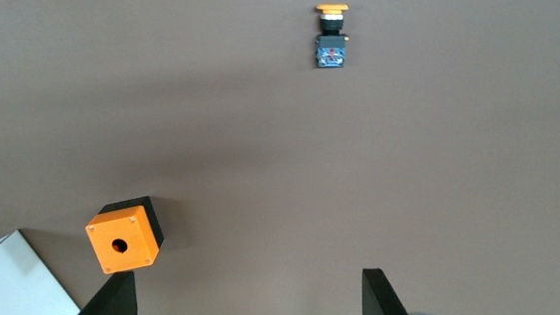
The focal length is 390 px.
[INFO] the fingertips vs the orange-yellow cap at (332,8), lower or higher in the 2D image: lower
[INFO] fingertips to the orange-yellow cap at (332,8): right: 84 mm / up: 179 mm / forward: 323 mm
